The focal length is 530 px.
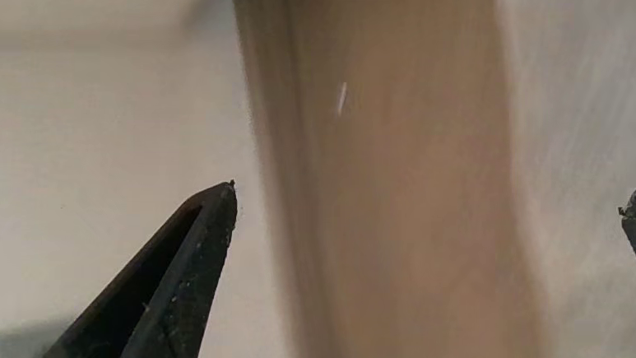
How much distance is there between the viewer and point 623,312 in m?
0.305

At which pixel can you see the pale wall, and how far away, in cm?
(27,170), 65.4 cm

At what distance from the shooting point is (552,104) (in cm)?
34.0

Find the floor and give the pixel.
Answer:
(406, 253)

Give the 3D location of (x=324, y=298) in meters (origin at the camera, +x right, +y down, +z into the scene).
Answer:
(0.010, 0.160, 0.706)

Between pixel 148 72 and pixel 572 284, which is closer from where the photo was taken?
pixel 572 284

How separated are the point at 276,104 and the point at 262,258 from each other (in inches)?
7.84

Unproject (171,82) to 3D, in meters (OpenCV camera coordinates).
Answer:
(-0.175, -0.116, 0.689)

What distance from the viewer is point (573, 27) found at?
316mm

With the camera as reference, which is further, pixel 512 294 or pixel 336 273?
pixel 336 273

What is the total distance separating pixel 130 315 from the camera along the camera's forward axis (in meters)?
0.085

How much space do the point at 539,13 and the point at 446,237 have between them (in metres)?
0.217

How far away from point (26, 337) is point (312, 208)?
0.360 m

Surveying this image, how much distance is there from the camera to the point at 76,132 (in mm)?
666

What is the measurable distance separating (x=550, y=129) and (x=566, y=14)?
7.4cm

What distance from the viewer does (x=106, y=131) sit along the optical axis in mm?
672

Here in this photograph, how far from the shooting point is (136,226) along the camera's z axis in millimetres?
671

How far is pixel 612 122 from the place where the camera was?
0.298m

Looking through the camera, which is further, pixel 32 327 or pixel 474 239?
pixel 32 327
